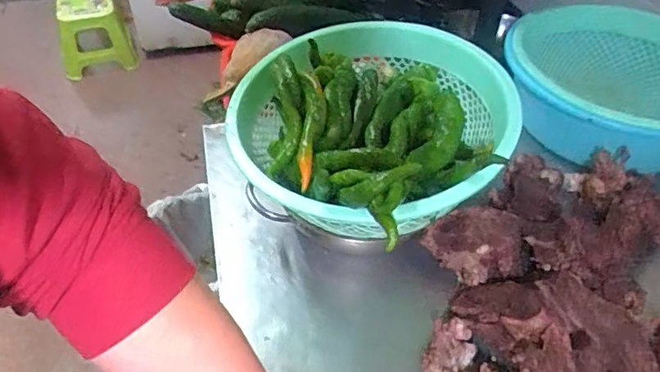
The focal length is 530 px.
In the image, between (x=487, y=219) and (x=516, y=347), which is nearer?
(x=516, y=347)

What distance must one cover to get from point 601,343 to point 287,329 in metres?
0.324

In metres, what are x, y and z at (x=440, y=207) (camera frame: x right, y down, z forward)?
(0.105, 0.021, 0.505)

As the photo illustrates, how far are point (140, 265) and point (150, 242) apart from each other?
0.063ft

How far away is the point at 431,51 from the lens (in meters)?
0.691

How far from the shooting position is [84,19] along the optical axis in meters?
2.251

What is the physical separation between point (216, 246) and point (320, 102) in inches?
9.27

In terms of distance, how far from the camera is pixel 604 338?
534 mm

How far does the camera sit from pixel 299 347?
0.579 meters

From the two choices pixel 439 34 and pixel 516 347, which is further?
pixel 439 34

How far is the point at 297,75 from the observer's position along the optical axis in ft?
1.990

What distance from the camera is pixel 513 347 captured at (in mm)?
529

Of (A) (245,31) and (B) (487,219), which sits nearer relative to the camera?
(B) (487,219)

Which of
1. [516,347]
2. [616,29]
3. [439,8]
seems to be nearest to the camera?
[516,347]

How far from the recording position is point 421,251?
643 mm

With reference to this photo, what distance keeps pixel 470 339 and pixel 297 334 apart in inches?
7.32

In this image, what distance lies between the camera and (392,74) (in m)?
0.723

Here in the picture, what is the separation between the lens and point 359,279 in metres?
0.634

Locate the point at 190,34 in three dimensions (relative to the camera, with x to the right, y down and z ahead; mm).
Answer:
(-613, -663, 2336)

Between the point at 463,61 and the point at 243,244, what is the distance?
0.368 metres

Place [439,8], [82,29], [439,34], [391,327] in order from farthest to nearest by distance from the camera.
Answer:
1. [82,29]
2. [439,8]
3. [439,34]
4. [391,327]

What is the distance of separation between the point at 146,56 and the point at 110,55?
0.205 m

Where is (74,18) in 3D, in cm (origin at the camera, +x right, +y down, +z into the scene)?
(-108.3, -70.9, 225.2)
